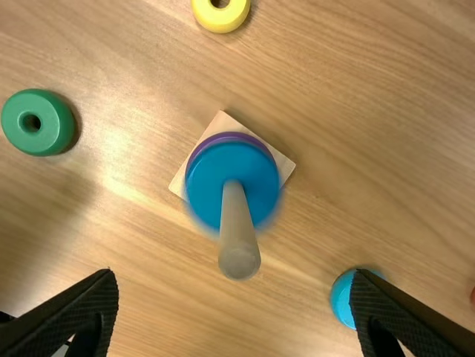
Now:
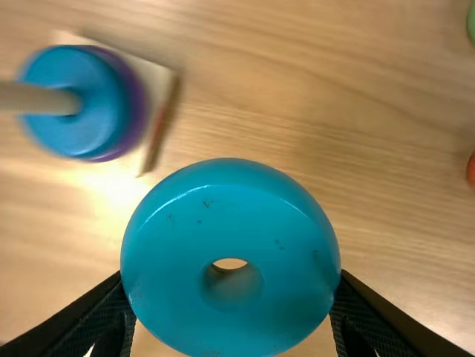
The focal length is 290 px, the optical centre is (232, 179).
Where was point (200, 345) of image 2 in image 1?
out of view
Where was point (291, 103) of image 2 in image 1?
[368, 211]
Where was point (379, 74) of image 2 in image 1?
[436, 209]
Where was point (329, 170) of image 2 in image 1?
[378, 266]
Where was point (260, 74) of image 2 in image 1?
[354, 184]
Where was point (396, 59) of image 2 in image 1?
[451, 203]
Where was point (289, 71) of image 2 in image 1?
[375, 188]
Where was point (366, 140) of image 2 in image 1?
[411, 252]
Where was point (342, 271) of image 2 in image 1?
on the gripper
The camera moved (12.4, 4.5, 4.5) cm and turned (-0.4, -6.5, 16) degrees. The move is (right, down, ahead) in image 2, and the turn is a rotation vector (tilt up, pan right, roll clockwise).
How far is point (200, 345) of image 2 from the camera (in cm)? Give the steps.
Match in image 1: out of view, so can't triangulate
Estimated depth ≈ 8.3 cm
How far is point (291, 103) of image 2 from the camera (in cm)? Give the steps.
Match in image 1: (368, 211)
Lens distortion: small
Without the rotation = (368, 211) rotated by (0.4, 6.5, -16) degrees = (414, 165)
Shift in x = 414 - 291 = 123 px
Pixels from centre = 414 - 232 = 182 px
Depth = (focal length * move right - pixels from centre * move ahead) / shift = (290 * 12.4 - 182 * 4.5) / 123 = (3596 - 819) / 123 = 2777 / 123 = 22.6 cm
